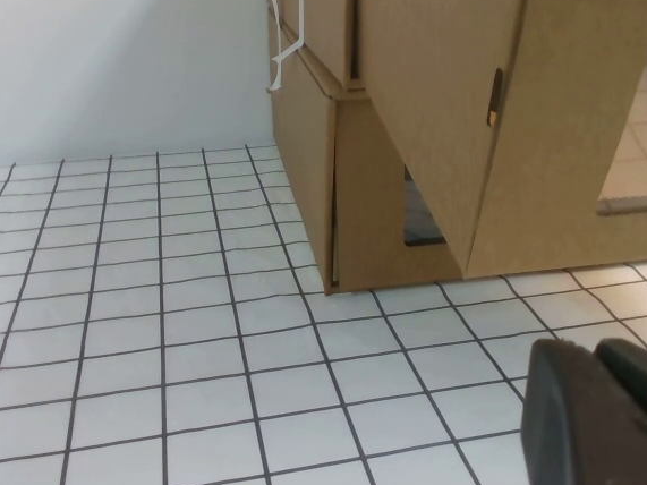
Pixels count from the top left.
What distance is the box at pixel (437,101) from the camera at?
10.9 inches.
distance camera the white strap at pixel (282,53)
About 21.4 inches.
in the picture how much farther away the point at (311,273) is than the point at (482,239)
About 8.8 inches.
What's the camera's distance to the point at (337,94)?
15.4 inches or so.
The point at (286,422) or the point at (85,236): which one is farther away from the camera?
The point at (85,236) is the farther one.
